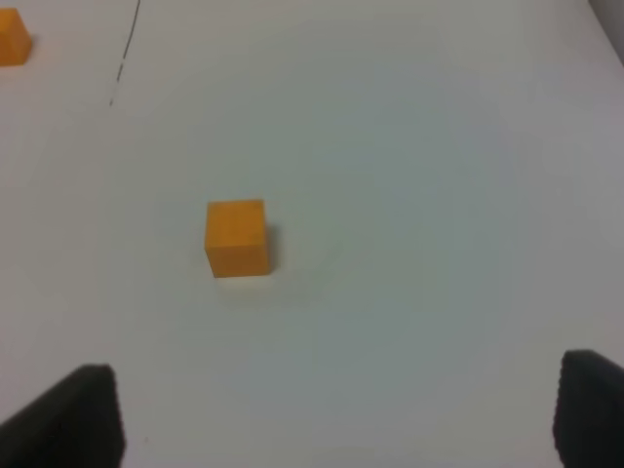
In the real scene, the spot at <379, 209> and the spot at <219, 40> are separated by 265 millimetres, point to point.
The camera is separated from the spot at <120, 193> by 461 millimetres.
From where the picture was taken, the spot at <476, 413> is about 343 millimetres away.
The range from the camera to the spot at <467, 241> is 421 millimetres.
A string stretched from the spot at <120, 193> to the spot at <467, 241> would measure 266 millimetres.
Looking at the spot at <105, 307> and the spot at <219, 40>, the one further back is the spot at <219, 40>.
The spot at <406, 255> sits 415 millimetres from the camera.
